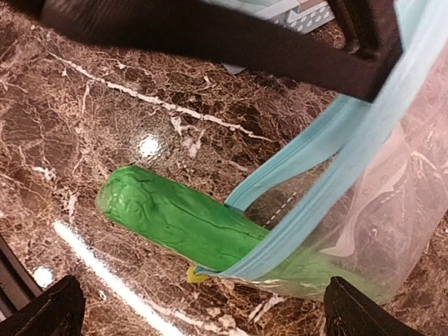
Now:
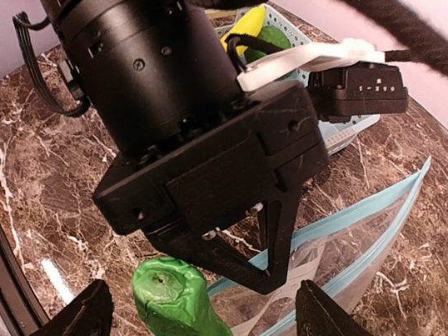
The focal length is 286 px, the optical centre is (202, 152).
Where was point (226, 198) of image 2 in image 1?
moved
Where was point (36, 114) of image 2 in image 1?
out of view
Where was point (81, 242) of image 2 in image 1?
[47, 170]
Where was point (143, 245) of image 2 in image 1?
[117, 156]
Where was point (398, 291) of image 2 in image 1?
[441, 175]
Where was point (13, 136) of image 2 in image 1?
out of view
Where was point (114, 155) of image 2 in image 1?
[74, 66]
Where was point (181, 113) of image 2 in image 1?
out of view
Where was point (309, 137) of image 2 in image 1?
moved
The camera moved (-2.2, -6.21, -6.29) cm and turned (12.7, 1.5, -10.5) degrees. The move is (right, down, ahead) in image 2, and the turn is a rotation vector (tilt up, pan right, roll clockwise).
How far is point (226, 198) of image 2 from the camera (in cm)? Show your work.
In image 1: it moved, so can't triangulate
Estimated depth ≈ 7.5 cm
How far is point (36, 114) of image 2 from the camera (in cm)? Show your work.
In image 1: out of view, so can't triangulate
Estimated depth ≈ 40.5 cm
